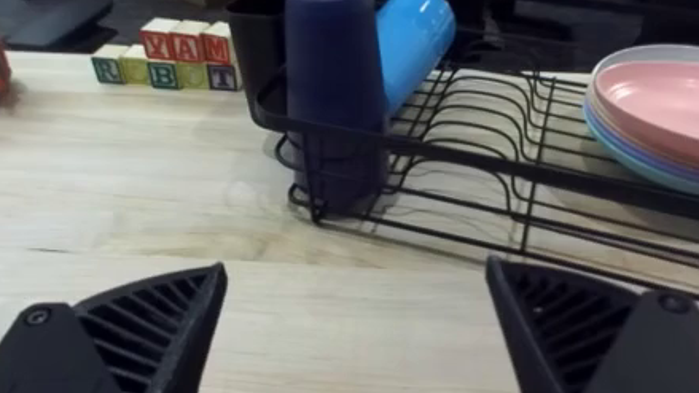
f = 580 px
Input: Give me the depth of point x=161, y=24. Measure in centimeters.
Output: 57.8 cm
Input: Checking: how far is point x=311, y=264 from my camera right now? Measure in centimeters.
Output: 40.1 cm
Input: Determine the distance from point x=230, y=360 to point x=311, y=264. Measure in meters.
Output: 0.091 m
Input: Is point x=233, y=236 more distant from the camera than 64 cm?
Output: No
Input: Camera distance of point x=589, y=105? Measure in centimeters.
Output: 45.5 cm
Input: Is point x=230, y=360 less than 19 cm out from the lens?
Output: No
